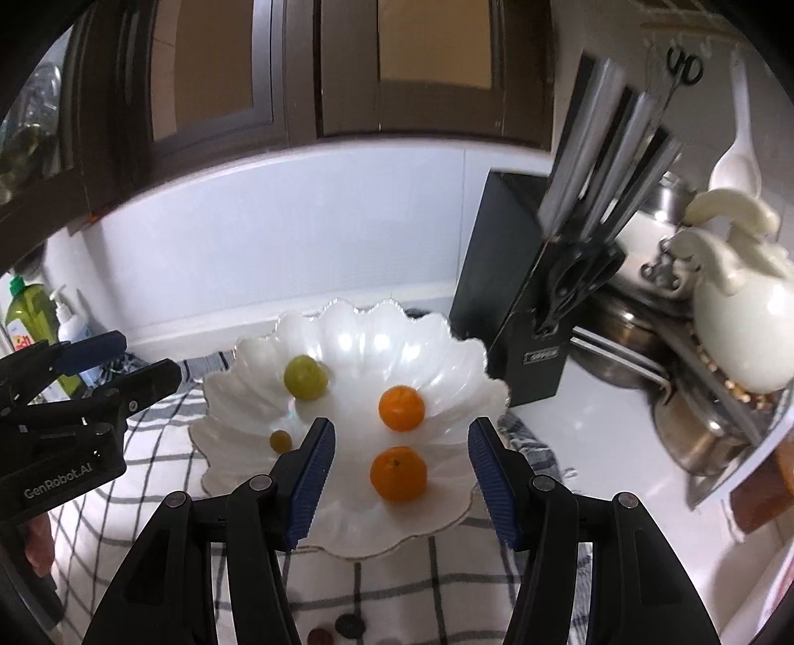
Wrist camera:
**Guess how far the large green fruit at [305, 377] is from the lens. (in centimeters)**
Looks like 30.0 cm.

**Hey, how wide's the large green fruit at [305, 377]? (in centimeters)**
I'd say 5.0 cm.

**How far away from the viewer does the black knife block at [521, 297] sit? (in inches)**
It's about 9.3 in away.

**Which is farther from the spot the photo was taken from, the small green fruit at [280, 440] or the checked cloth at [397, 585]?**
The small green fruit is farther.

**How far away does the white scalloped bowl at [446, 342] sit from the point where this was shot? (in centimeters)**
Looks like 32.4 cm.

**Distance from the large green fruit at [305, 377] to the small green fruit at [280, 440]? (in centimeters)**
It's about 7.0 cm.

